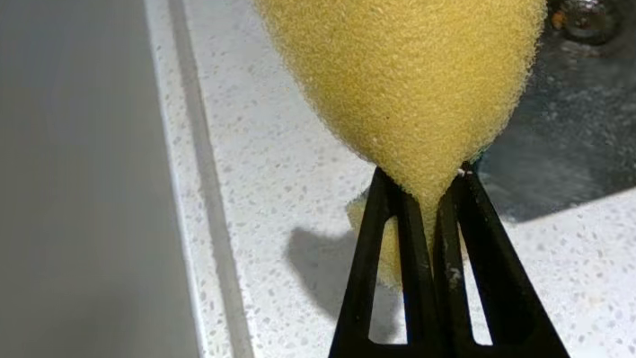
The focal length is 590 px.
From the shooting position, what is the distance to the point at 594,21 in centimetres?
65.1

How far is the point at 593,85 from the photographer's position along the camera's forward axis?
2.018 feet

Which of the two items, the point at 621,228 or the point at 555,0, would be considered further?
the point at 555,0

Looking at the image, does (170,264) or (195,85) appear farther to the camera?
(195,85)

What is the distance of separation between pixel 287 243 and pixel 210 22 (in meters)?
0.170

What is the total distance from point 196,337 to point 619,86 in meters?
0.532

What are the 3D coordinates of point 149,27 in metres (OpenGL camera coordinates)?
(-0.101, 0.092, -0.369)

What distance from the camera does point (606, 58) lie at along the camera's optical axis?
62.7cm

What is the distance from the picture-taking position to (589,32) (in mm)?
645

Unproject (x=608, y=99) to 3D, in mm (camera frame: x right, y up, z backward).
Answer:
(315, 86, -605)

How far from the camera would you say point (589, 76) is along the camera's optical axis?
620mm

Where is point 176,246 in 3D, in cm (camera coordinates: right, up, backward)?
(-7.2, -3.5, -31.2)

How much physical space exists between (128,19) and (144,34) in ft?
0.039

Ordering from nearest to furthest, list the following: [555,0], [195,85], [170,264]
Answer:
[170,264], [195,85], [555,0]

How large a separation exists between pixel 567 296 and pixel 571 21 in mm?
447

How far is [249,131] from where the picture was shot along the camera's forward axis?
38.4cm

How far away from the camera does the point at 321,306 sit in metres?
0.326

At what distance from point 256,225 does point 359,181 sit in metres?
0.068

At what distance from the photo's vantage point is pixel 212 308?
303 mm

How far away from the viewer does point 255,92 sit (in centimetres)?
39.3

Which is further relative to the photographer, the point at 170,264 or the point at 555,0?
the point at 555,0

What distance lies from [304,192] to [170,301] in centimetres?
10.8

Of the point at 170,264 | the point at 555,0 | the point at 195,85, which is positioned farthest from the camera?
the point at 555,0
